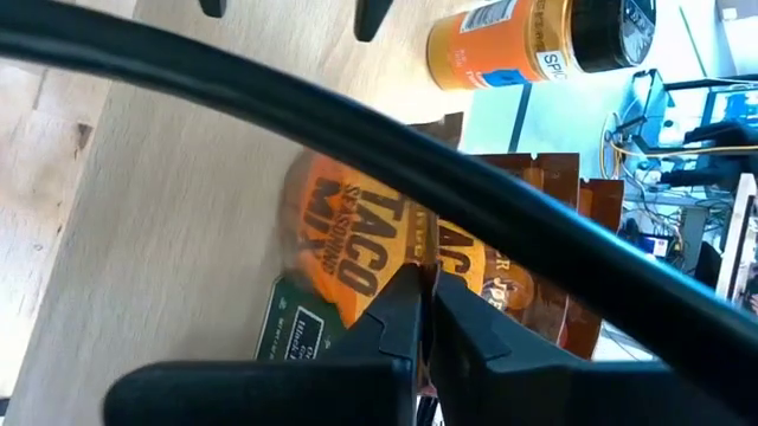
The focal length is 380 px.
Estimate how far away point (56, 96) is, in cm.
23.8
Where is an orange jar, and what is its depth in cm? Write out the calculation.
Position in the image: (516, 42)
Edges: (428, 51), (654, 26)
Apparent size = sqrt((654 - 428)^2 + (51 - 26)^2) = 227 px
Real size: about 11.5 cm
Depth = focal length * real size / apparent size = 380 * 11.5 / 227 = 19.3 cm
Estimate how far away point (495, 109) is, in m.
1.812
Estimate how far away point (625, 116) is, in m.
2.721
